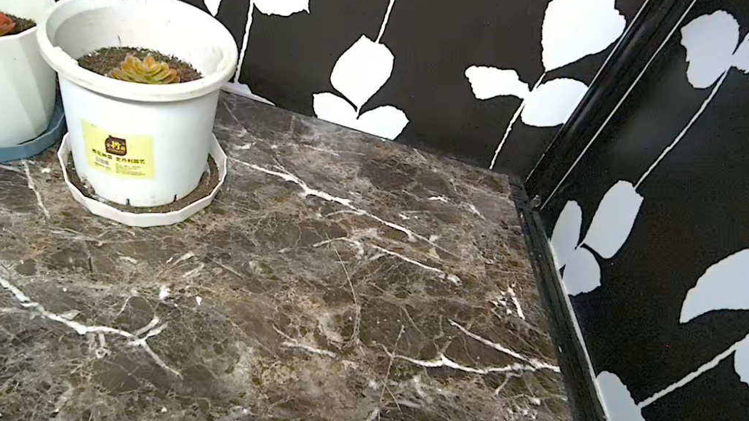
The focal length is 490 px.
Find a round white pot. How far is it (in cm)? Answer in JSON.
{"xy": [139, 127], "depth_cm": 41.7}
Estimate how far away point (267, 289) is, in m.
0.463
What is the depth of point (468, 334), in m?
0.489
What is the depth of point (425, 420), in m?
0.413
